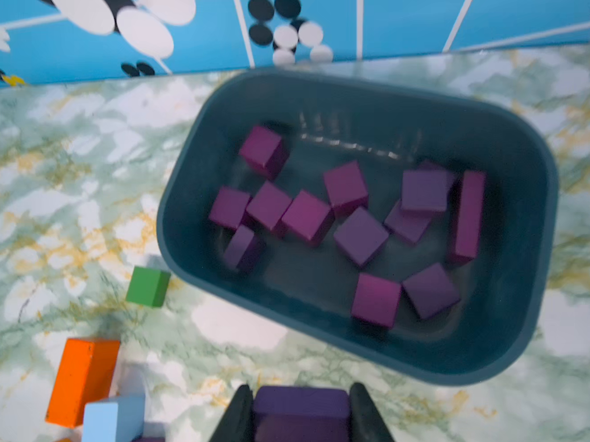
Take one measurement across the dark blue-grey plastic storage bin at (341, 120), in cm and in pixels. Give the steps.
Real span ≈ 24.2 cm
Edges: (187, 139), (546, 276)
Span in pixels = √((546 − 187)² + (276 − 139)²) = 384 px
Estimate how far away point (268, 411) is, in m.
0.083
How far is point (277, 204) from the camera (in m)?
0.236
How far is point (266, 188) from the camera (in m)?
0.242
